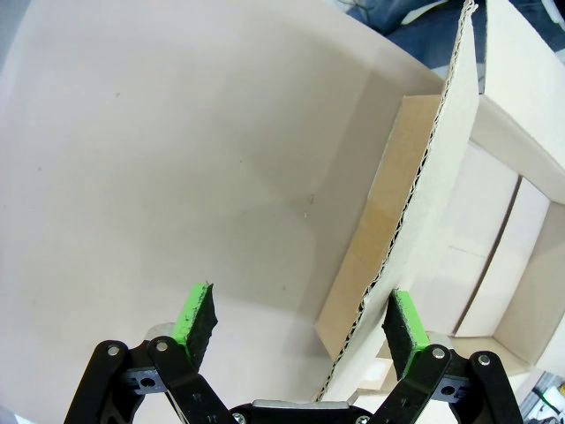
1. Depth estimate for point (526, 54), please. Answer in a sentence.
That's 0.193 m.
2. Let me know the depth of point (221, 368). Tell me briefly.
About 0.313 m from the camera.
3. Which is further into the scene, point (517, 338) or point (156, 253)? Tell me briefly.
Point (517, 338), I'd say.
